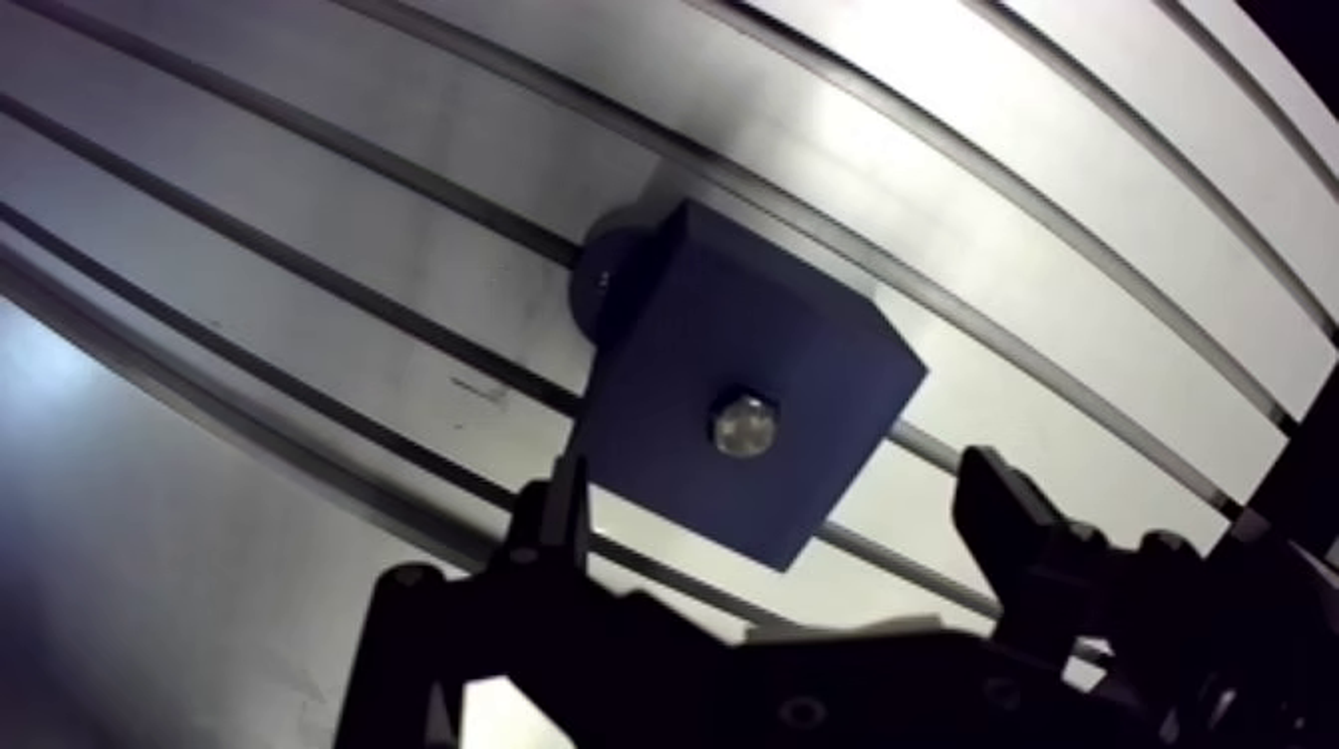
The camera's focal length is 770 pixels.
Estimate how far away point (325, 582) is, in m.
0.304
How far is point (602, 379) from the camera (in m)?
0.204
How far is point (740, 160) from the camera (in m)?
0.244
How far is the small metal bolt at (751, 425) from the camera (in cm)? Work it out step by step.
Real span ≈ 1.7 cm
Edge pixels: (712, 425), (776, 425)
Apparent span = 776 - 712 = 64 px
Distance = focal length * real span / apparent span = 770 * 1.7 / 64 = 20.5 cm
